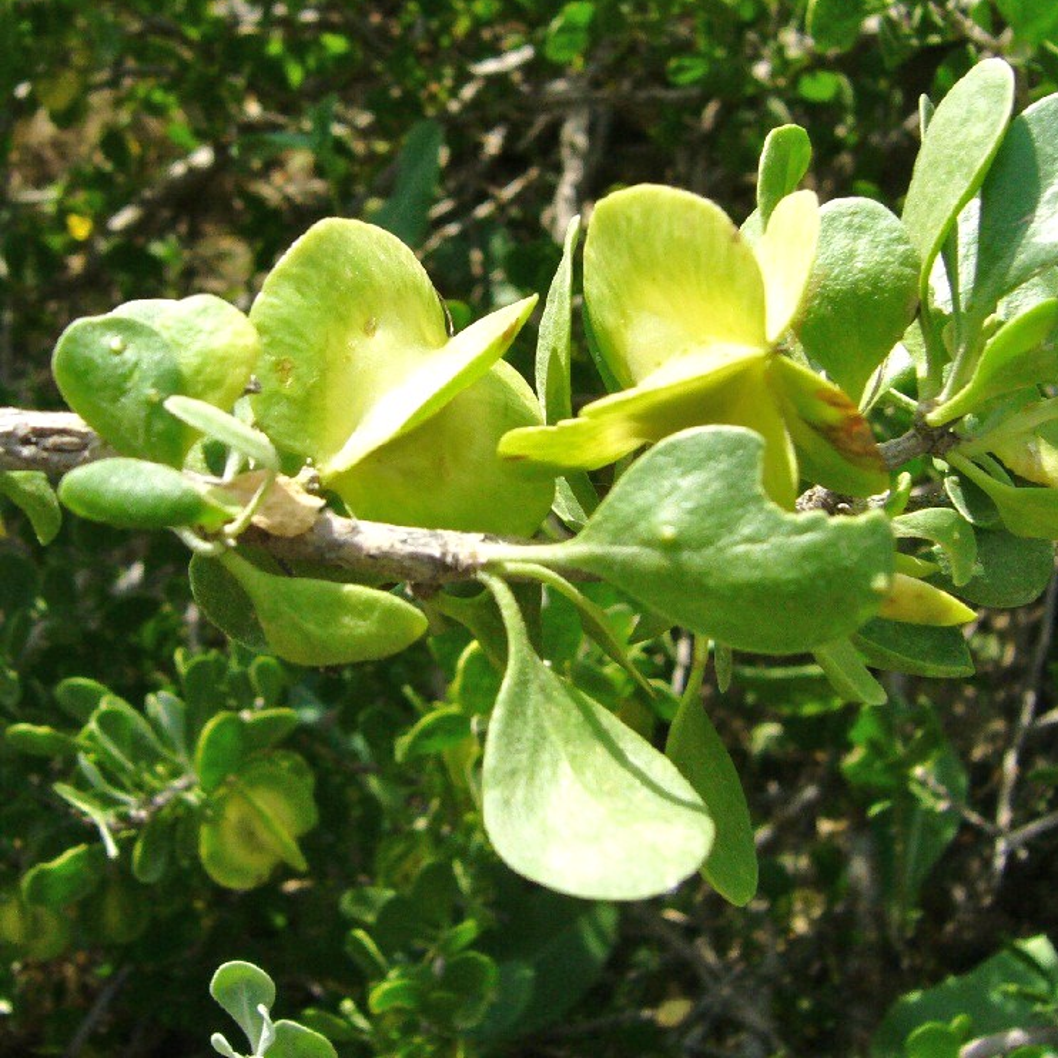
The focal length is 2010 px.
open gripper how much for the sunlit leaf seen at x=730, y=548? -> Maybe 0.6 inches.
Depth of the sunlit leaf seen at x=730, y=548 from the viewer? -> Looks like 6.2 inches.
